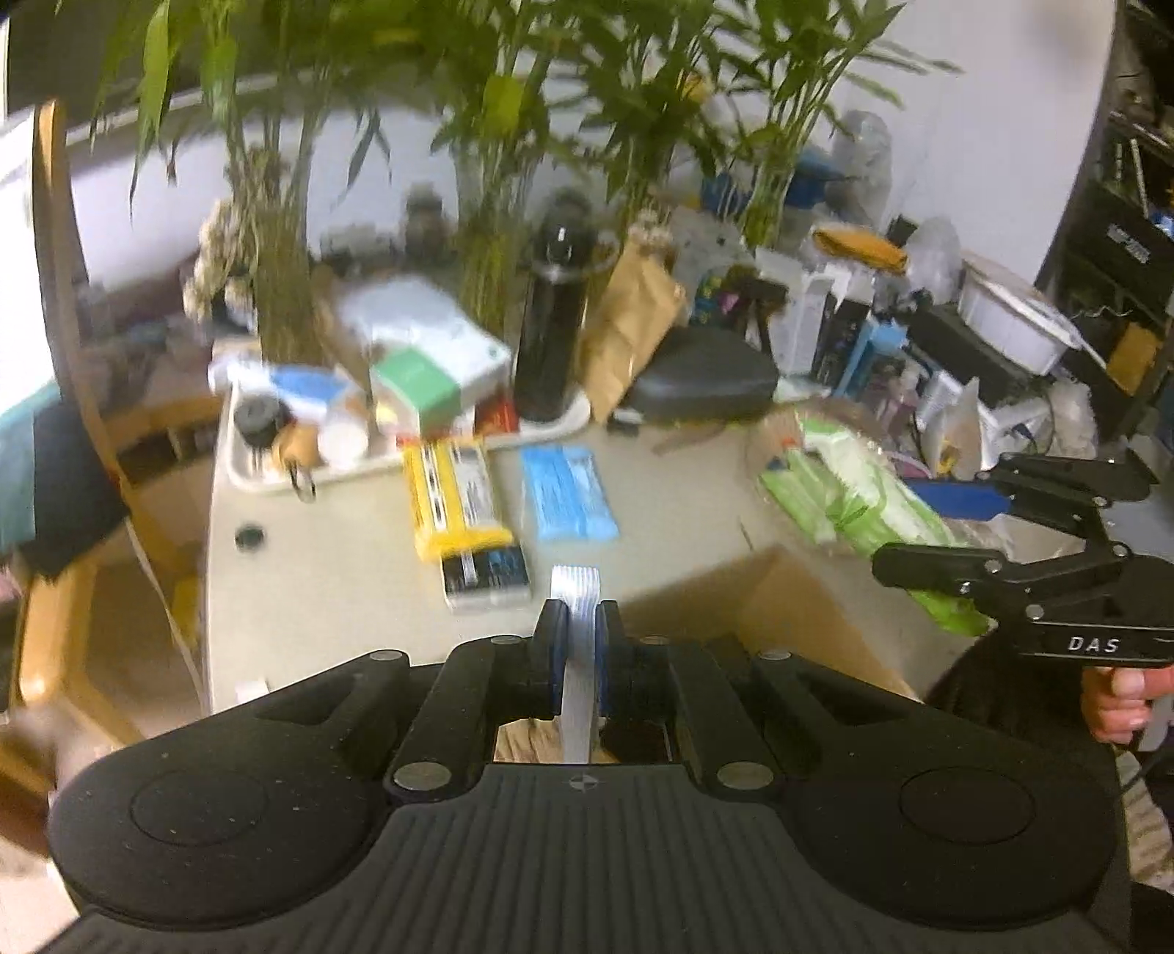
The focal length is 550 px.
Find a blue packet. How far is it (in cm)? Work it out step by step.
Position in the image: (564, 492)
Edges: (530, 503), (600, 485)
Apparent size = √((600 - 530)² + (503 - 485)²) = 72 px
Actual size ≈ 7.6 cm
Distance = focal length · actual size / apparent size = 550 · 7.6 / 72 = 58.1 cm
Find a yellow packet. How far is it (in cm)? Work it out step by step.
Position in the image: (454, 505)
Edges: (412, 506), (492, 488)
Apparent size = √((492 - 412)² + (506 - 488)²) = 82 px
Actual size ≈ 7.8 cm
Distance = focal length · actual size / apparent size = 550 · 7.8 / 82 = 52.3 cm
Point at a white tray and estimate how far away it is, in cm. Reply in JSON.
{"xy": [254, 478], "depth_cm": 50.2}
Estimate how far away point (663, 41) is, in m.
0.511
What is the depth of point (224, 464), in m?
0.518
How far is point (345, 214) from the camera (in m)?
0.947
